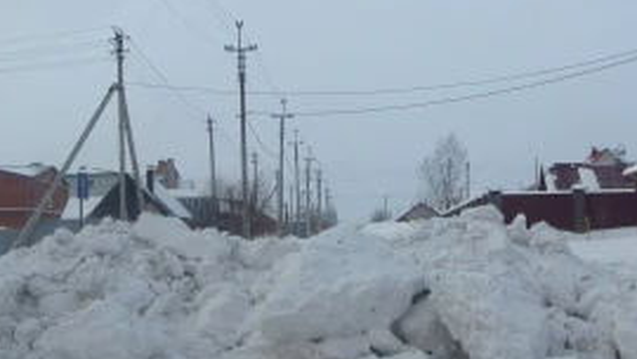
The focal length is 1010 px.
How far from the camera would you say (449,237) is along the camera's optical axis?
12.9m

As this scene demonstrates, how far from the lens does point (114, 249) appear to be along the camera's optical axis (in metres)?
11.8

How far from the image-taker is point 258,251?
12324mm

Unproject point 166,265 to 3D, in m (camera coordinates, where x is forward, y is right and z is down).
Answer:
(11.54, -1.74, 0.98)

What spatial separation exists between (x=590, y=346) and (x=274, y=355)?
2993mm

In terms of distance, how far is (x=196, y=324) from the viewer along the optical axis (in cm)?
1020

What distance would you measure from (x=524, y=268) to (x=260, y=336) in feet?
10.8

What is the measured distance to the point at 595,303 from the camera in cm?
1032

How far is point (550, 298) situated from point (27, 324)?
17.3ft

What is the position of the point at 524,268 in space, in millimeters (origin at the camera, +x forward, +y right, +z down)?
(11184, 2258, 964)

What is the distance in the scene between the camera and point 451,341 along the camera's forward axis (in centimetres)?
974

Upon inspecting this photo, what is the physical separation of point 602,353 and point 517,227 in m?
3.95

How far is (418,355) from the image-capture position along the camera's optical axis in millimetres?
9157

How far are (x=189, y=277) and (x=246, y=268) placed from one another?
88 centimetres

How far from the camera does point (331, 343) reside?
932cm

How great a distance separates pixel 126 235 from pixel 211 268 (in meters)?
1.60

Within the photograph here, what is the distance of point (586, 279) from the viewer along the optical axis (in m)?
11.3

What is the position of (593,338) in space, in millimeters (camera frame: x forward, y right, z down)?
(9723, 2601, 1504)
